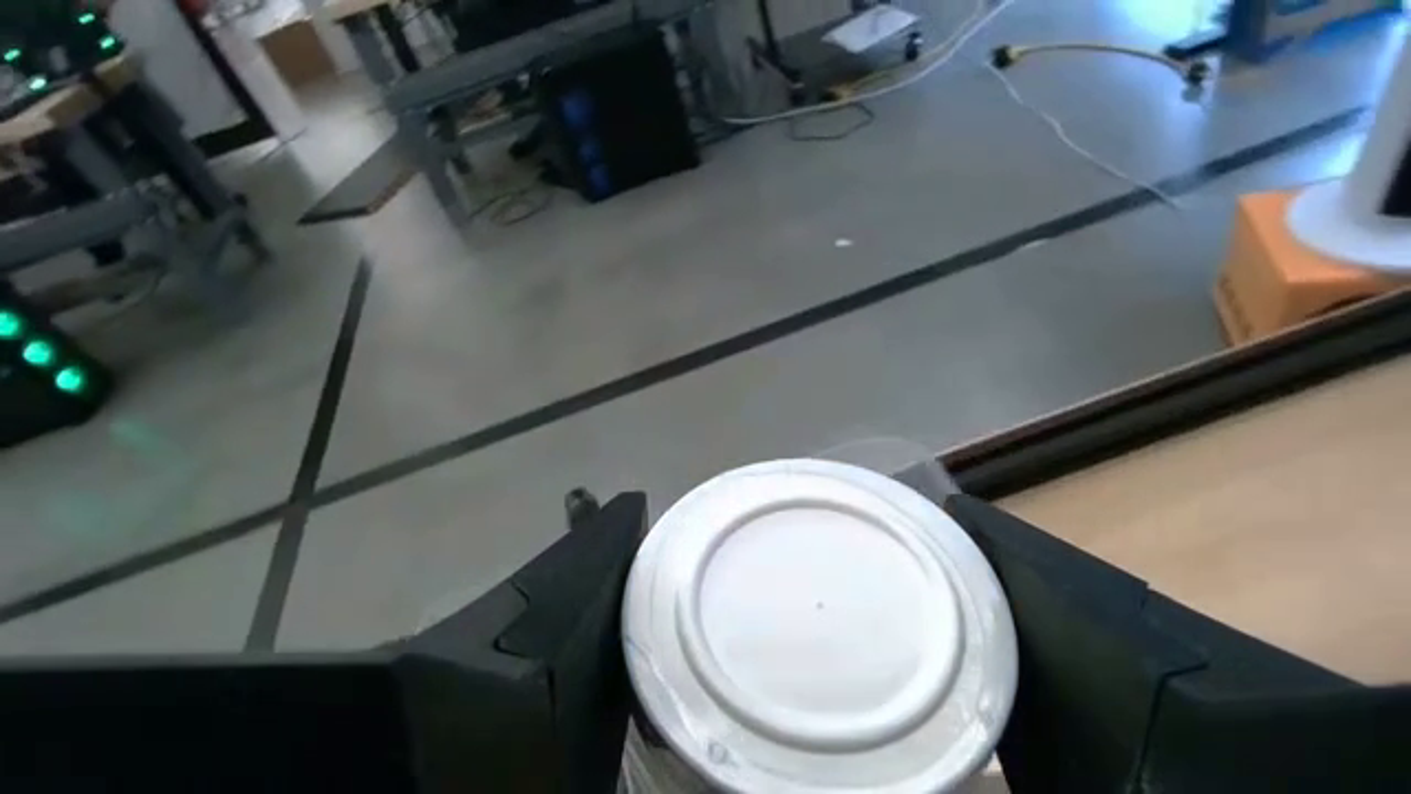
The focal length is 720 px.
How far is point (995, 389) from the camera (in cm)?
155.6
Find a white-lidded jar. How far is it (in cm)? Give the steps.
Pixel: (819, 616)
Edges: (622, 626), (1015, 626)
Apparent size = 1015 - 622 = 393 px
True size: about 4.5 cm
Distance = focal length * true size / apparent size = 720 * 4.5 / 393 = 8.2 cm
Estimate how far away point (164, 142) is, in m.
2.921
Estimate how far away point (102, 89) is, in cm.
243.9
